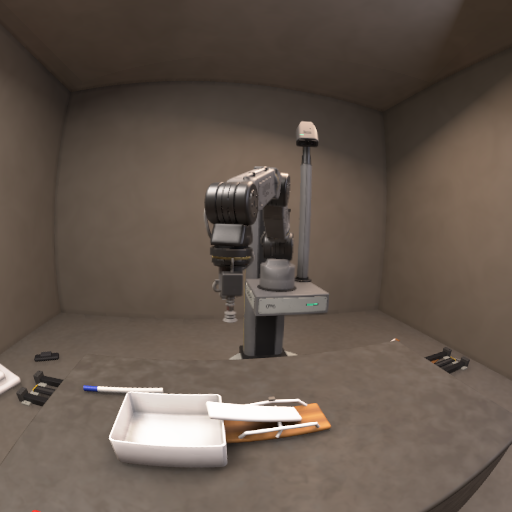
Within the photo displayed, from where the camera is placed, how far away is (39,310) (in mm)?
1758

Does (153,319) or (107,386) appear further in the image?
(153,319)

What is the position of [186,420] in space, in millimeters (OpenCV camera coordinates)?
(-146, 346, 451)

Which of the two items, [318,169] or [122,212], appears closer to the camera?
[122,212]

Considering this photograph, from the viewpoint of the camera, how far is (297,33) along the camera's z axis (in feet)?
4.54

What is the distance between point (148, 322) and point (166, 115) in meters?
2.00

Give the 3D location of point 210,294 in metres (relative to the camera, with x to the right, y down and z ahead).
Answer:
(-0.437, 0.370, 2.424)

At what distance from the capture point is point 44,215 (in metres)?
1.85

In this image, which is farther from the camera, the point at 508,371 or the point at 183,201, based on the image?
the point at 183,201

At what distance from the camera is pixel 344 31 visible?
1.28 m

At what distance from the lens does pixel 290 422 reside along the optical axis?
454 millimetres

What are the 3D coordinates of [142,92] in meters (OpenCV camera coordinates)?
(-1.140, -1.643, 2.046)

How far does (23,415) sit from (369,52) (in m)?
3.29

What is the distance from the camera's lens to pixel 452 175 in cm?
166.8

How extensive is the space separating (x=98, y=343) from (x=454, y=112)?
3.53m

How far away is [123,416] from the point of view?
1.253 ft

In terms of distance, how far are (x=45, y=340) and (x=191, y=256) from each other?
1549mm

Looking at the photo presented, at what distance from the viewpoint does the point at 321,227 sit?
2.54 metres

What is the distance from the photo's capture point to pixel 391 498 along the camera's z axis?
0.780ft

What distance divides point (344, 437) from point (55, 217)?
9.374 ft

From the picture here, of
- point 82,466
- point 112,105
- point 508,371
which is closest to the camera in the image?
point 82,466

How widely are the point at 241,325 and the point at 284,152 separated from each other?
171.5 cm

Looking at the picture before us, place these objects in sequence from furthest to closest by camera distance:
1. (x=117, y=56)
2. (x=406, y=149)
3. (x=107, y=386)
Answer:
(x=406, y=149) → (x=117, y=56) → (x=107, y=386)
